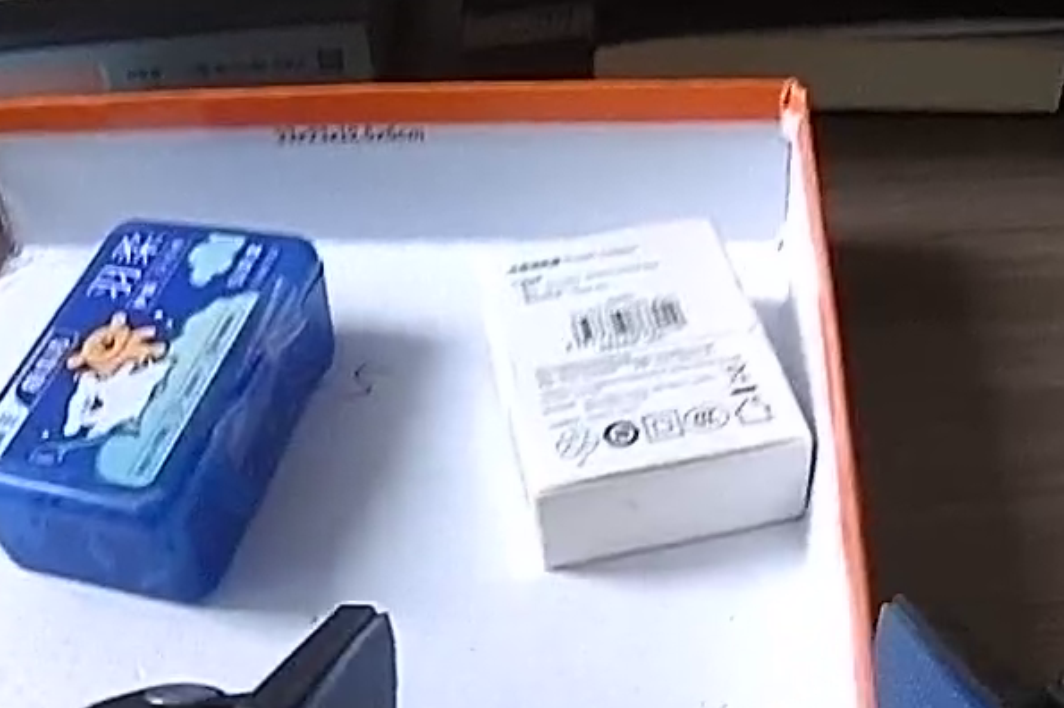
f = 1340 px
### Any idea how wide the small white box located at (644, 392) is?
a: 5.8cm
b: 3.5cm
a

### What's the camera's distance to the small white box located at (644, 392)?
a: 27.7cm
b: 42.2cm
a

